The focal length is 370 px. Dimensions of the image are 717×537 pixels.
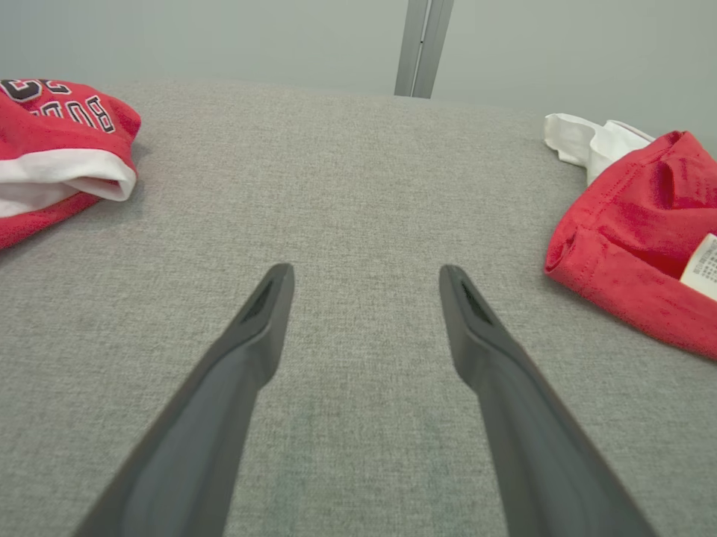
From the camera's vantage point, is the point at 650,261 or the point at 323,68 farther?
the point at 323,68

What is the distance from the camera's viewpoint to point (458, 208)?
23.7 centimetres

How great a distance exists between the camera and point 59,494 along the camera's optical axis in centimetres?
12.1

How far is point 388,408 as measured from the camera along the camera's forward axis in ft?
0.49

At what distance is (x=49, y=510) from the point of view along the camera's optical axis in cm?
11.8

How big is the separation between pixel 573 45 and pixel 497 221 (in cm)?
62.7

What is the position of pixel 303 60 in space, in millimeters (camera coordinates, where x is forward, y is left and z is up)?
(655, 101, 389)

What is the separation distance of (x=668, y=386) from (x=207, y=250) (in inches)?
9.36

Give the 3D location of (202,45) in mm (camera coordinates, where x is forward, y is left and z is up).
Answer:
(633, 284, 408)

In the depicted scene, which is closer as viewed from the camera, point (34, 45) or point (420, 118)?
point (420, 118)

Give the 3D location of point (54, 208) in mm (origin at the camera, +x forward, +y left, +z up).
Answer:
(193, 168, 33)

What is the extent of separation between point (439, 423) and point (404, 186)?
0.16 m

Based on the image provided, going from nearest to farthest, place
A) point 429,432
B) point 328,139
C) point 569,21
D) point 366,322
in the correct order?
1. point 429,432
2. point 366,322
3. point 328,139
4. point 569,21

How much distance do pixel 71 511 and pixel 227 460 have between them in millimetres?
100

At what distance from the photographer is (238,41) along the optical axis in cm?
63.0

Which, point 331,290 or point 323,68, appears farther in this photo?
point 323,68

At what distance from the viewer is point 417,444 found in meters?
0.14

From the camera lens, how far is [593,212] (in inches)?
8.48

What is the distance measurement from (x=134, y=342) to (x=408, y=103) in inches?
13.15

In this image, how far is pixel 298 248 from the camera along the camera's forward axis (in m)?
0.20

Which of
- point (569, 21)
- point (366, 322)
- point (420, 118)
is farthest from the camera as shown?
point (569, 21)

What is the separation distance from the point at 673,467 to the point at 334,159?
0.25 meters

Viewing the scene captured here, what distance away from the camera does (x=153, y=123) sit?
28.8 centimetres
